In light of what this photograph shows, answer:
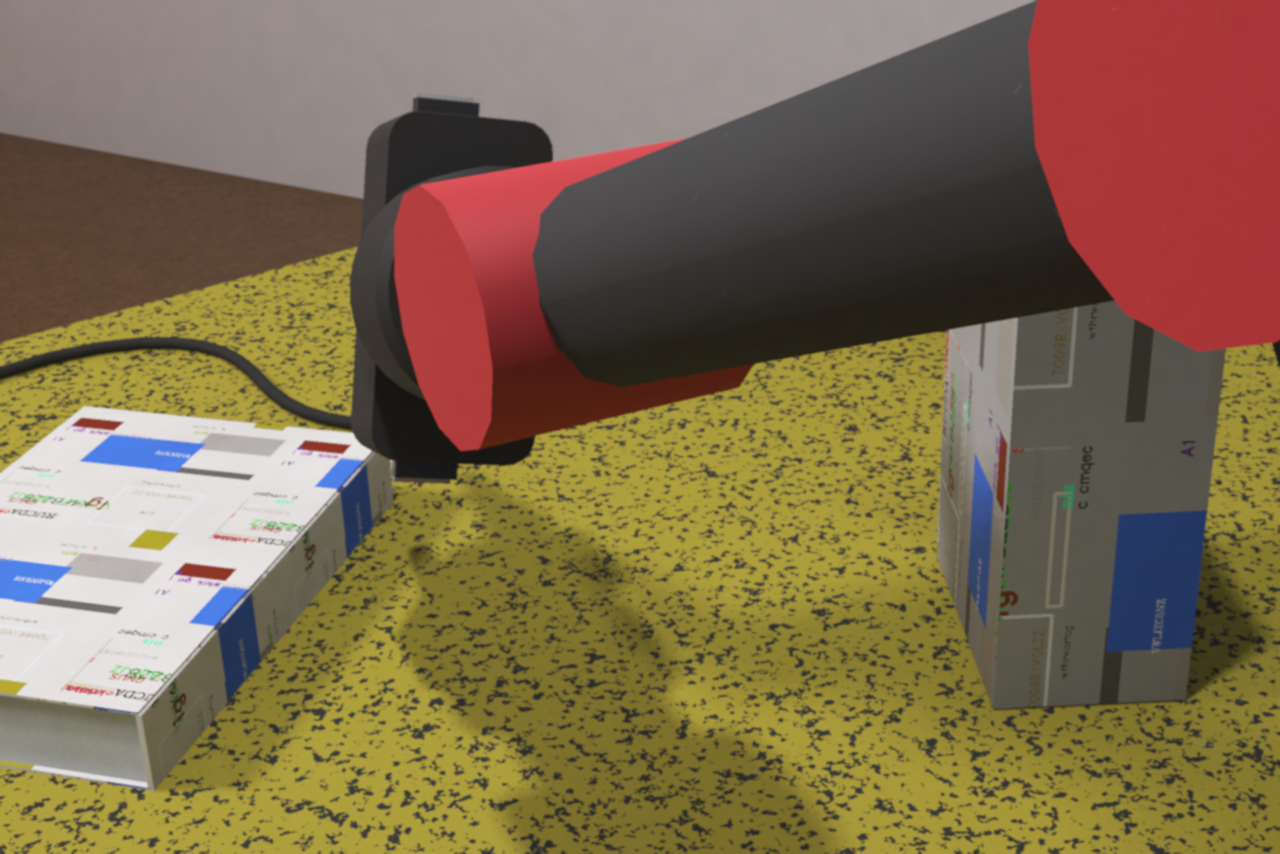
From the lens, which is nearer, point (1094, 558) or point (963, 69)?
point (963, 69)

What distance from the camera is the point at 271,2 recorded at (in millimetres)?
3783

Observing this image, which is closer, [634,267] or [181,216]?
[634,267]

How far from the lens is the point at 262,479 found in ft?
2.221

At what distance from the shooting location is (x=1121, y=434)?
0.543 metres

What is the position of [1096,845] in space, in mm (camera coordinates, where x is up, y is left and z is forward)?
(-116, -126, 522)

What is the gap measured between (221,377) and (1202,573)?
0.423 meters

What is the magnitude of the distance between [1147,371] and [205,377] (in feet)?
1.462

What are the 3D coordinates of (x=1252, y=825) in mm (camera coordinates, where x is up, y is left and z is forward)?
(-111, -171, 528)

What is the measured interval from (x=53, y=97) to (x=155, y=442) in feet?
12.365

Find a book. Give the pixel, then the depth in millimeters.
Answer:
(160, 578), 615 millimeters

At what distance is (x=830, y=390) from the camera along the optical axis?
798 millimetres

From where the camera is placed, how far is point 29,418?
796 millimetres

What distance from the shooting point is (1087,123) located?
242 mm

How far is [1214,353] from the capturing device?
533 millimetres

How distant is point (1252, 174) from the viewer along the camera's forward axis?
0.217 metres

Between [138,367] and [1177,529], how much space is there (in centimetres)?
47.9

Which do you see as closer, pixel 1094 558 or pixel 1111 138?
pixel 1111 138
